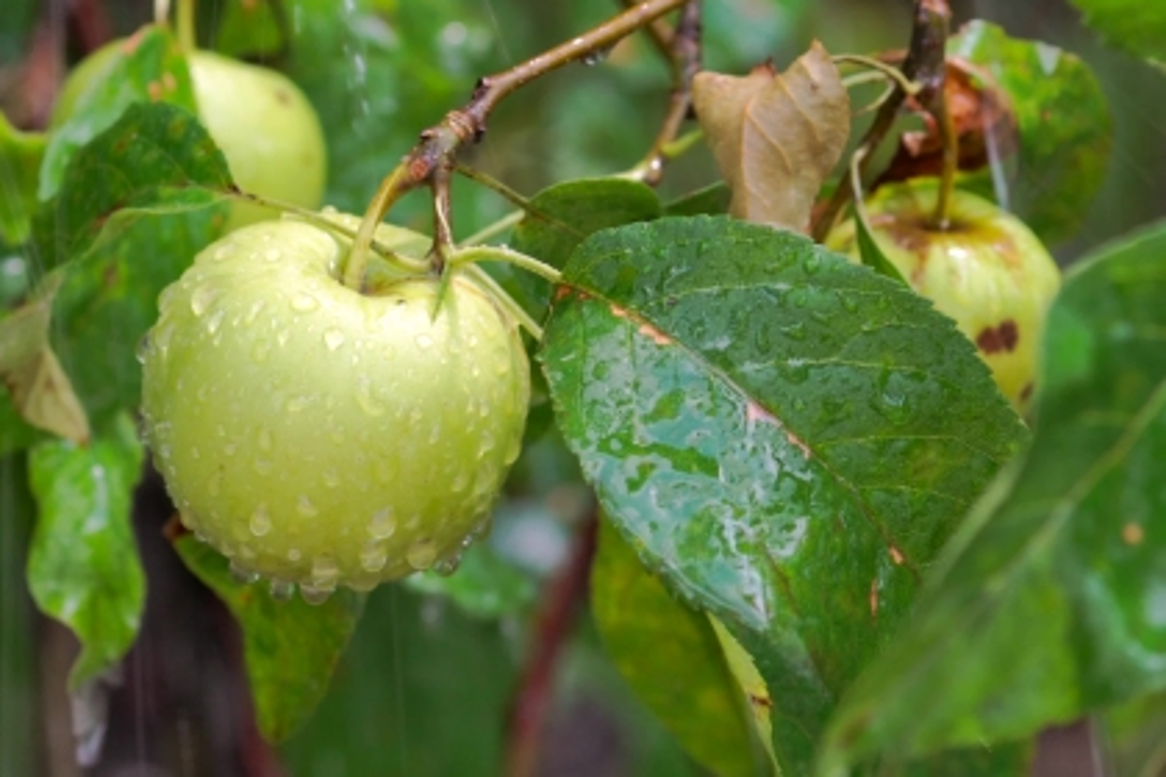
Input: quick q: the green apple at column 331, row 409 under 25 cm from the cam? Answer yes or no.
Output: No.
Input: quick q: the thin twig at column 681, row 59 under 30 cm from the cam? Answer yes or no.
Output: No.
Input: quick q: the yellowing leaf at column 775, row 134 under 20 cm from the cam? Answer yes or no.
Output: No.
Input: quick q: pixel column 687, row 295 under 20 cm from the cam? Answer yes or no.
Output: No.
Input: quick q: pixel column 1014, row 328 under 20 cm from the cam? Answer yes or no.
Output: No.
Input: quick q: pixel column 473, row 45 under 140 cm from the cam? Answer yes or no.
Output: Yes.
Input: What is the distance between the camera and pixel column 753, row 595?
Output: 34.8 cm.
Input: Q: distance between the yellowing leaf at column 775, row 134 and the thin twig at column 681, row 59?
Output: 6.7 cm.
